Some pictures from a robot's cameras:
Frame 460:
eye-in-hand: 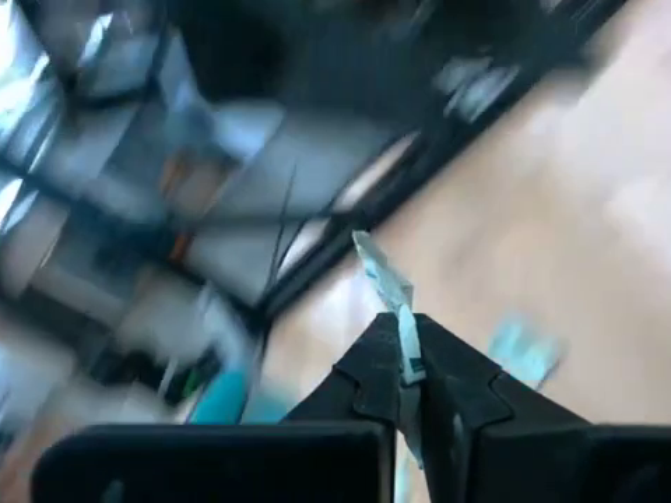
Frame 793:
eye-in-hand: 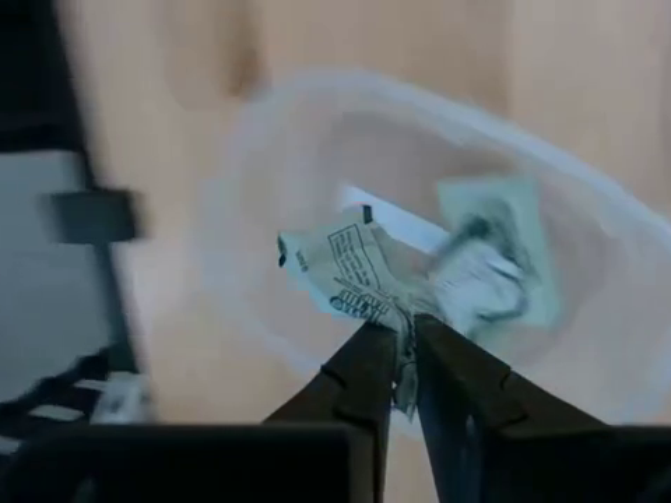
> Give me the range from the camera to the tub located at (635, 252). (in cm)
~15.2 cm
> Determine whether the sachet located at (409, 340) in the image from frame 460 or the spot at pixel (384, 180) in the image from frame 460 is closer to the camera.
The sachet located at (409, 340) in the image from frame 460
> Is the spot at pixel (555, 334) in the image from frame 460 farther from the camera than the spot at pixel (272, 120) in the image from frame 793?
Yep
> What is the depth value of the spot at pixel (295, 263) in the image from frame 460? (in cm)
~64.3 cm
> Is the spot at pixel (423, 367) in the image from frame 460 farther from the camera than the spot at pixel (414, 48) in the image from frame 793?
Nope
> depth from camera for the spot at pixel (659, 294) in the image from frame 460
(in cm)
~23.3 cm
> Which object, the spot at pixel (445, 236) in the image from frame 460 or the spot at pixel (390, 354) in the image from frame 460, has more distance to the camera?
The spot at pixel (445, 236) in the image from frame 460
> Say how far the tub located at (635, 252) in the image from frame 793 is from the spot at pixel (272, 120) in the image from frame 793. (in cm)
~14.3 cm
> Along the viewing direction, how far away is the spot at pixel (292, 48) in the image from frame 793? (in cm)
~17.3 cm
